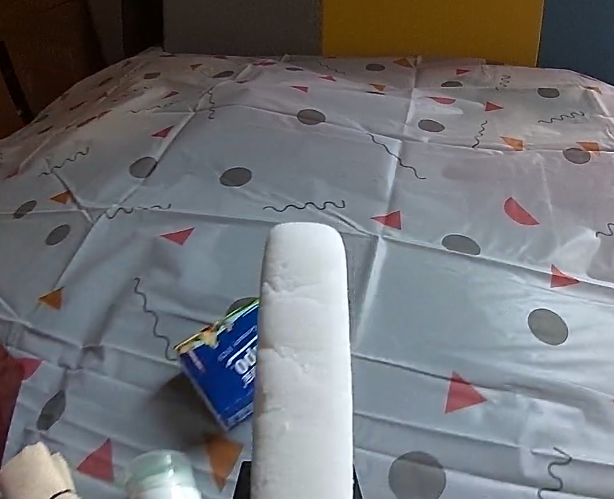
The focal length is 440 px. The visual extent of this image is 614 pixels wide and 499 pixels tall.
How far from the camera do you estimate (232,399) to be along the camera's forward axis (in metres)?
0.21

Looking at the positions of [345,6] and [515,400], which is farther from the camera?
[345,6]

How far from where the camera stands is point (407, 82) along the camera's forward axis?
62.4 centimetres

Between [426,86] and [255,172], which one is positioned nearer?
[255,172]

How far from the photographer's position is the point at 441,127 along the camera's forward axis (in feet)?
1.59

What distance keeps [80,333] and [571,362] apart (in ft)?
1.10

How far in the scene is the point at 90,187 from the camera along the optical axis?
1.397 ft

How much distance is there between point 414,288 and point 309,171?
0.17m

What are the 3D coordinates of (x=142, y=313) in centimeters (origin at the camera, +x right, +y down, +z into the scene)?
(-11.3, 4.1, 28.9)

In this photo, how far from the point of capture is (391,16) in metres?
0.70

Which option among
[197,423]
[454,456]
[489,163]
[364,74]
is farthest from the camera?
[364,74]

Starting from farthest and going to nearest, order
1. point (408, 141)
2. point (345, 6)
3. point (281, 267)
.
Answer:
point (345, 6)
point (408, 141)
point (281, 267)

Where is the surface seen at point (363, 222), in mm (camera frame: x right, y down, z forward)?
(45, -23, 356)

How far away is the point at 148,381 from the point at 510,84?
0.59 m

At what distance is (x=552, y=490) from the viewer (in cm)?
18.6

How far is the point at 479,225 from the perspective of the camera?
1.152 feet

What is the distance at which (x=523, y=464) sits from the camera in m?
0.20

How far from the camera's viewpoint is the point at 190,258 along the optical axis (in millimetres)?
325

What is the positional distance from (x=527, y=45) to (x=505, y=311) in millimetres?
579

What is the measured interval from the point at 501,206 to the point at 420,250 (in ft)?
0.35

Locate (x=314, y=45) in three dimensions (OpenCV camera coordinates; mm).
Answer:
(16, -393, 781)

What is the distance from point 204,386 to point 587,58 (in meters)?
0.76

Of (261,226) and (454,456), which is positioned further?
(261,226)
